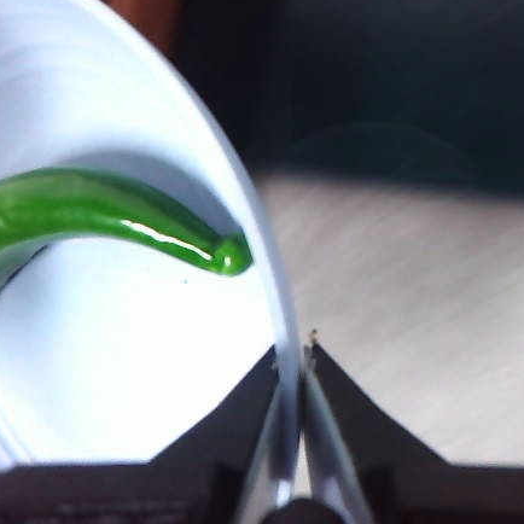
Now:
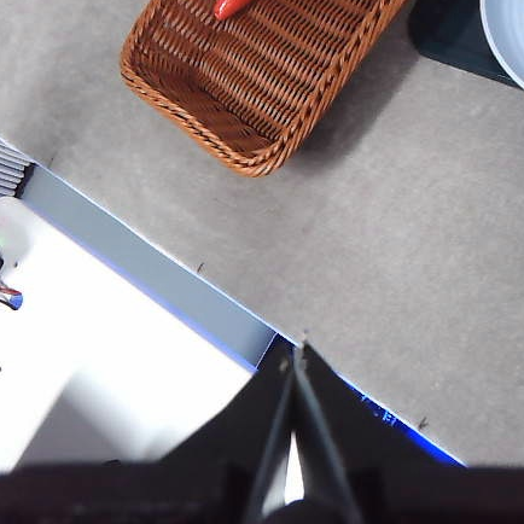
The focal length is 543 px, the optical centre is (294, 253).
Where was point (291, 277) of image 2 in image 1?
hidden
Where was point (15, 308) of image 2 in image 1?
out of view
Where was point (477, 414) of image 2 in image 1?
out of view
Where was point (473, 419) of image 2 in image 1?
out of view
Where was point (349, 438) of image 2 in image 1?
on the gripper
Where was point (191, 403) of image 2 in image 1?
out of view
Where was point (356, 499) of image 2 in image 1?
on the gripper
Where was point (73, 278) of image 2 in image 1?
out of view
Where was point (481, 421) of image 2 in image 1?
out of view
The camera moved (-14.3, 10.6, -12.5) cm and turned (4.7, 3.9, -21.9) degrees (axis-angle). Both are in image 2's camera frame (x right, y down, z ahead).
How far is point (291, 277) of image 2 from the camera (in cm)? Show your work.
Match in image 1: hidden, so can't triangulate
Depth ≈ 42.3 cm
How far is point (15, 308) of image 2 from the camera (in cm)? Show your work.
Match in image 1: out of view, so can't triangulate
Depth ≈ 55.5 cm
